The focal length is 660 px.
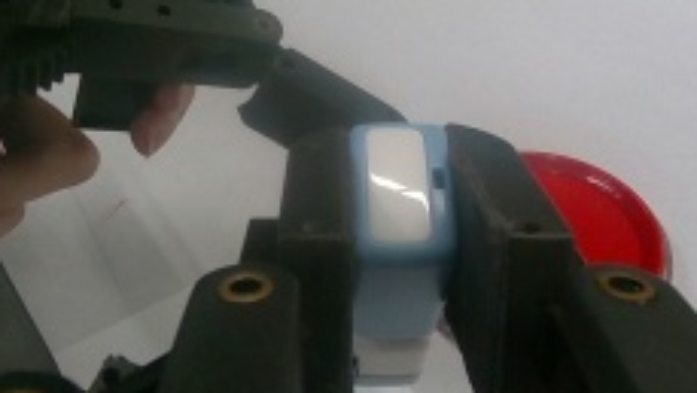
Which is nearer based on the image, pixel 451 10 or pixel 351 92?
pixel 351 92

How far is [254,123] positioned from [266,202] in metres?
0.10

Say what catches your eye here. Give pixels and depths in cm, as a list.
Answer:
- blue-and-white stamp (394, 196): 8.9 cm

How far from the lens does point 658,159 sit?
25.7 cm

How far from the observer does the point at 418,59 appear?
0.31 metres

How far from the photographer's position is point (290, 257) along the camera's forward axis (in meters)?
0.07

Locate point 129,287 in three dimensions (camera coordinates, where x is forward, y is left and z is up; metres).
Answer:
(0.231, 0.076, -0.031)

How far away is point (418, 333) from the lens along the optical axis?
96 millimetres

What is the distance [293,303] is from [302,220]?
0.01m

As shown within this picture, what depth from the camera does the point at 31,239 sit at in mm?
250

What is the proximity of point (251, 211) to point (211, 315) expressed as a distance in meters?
0.19

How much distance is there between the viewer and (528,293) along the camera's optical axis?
0.240 ft

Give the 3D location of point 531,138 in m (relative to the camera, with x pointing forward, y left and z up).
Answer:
(0.270, -0.074, 0.024)

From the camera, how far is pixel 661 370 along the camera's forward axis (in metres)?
0.06

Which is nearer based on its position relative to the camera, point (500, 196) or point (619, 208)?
point (500, 196)

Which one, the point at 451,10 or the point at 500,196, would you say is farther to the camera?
the point at 451,10

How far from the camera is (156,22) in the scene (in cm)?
13.5
